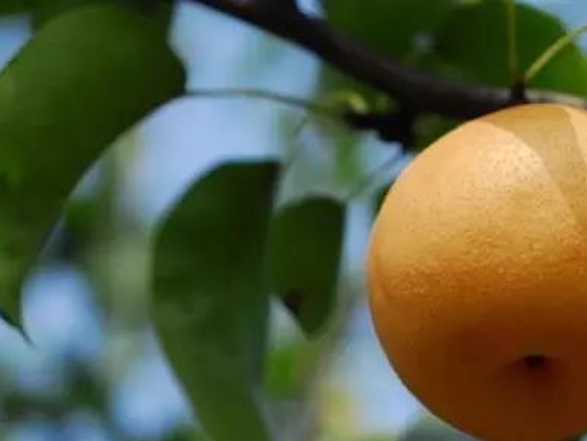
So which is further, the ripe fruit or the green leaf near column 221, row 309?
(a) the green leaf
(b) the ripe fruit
a
